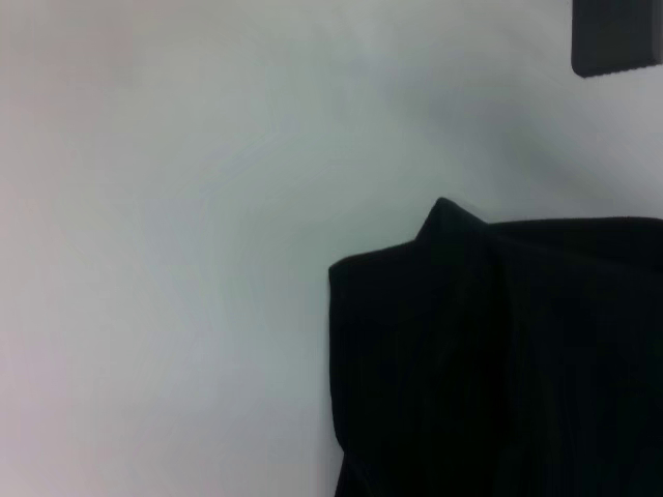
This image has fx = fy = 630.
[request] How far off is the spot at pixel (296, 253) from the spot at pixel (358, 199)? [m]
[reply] around 0.038 m
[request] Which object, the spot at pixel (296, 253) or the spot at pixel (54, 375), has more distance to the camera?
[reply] the spot at pixel (296, 253)
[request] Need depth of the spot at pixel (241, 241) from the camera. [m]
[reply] around 0.251 m
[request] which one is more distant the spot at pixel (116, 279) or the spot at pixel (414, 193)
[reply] the spot at pixel (414, 193)
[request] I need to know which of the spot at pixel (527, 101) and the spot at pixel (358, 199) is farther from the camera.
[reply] the spot at pixel (527, 101)
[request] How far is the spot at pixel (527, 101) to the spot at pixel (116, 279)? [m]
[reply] around 0.214 m
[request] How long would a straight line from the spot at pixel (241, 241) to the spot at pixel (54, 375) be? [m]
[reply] around 0.082 m
